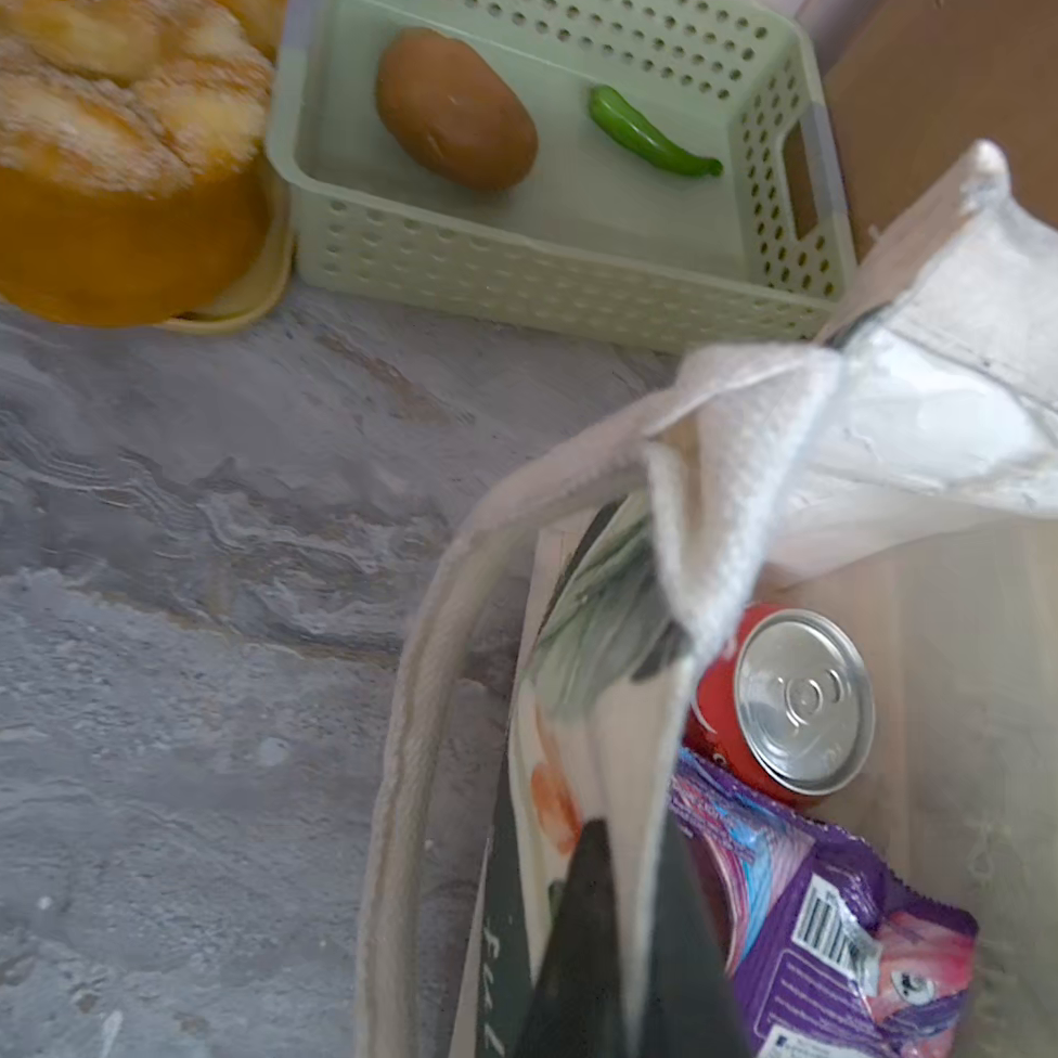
Measured point to point, the green pepper at pixel (621,121) and the crinkled purple snack packet at pixel (846,952) are 0.415 meters apart.
The z-distance from the camera to the potato at pixel (455,116) is 0.371 meters.
In the comparison between the green pepper and the crinkled purple snack packet, the closer to the camera is the crinkled purple snack packet.
The real width of the potato at pixel (455,116) is roughly 0.059 meters.
